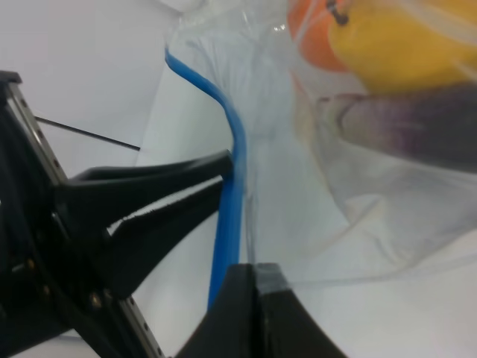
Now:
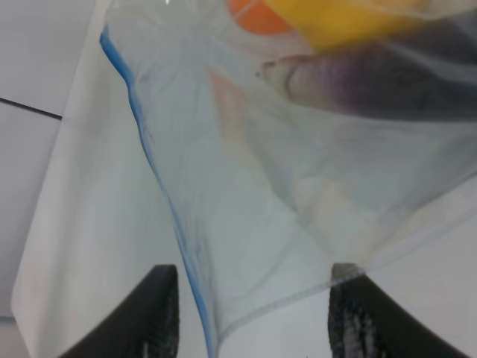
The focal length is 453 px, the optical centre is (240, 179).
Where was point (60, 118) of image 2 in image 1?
[138, 149]
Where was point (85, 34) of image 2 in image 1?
[161, 71]
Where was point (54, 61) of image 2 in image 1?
[133, 97]
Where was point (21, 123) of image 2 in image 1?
[104, 155]
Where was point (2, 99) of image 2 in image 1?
[87, 134]
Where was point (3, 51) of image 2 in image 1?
[88, 90]
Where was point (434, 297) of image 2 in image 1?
on the gripper
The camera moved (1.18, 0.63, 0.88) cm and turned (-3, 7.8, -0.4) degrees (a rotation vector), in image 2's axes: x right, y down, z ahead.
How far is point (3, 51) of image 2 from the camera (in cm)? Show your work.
In image 1: (88, 90)
Lens distortion: small
With the camera's turn undone = (88, 90) rotated by (3, -7.8, 0.4) degrees = (14, 58)
Shift in x = 14 − 3 = 11 px
Pixels from centre = 14 − 240 = -226 px
Depth = (focal length × move right − pixels from centre × move ahead) ÷ shift = (453 × 1.18 − (-226) × 0.88) ÷ 11 = (534.54 − (-198.88)) ÷ 11 = 733.42 ÷ 11 = 66.7 cm
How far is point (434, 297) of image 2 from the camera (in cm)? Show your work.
In image 1: it moves with the camera, so can't triangulate
Estimated depth ≈ 9.9 cm
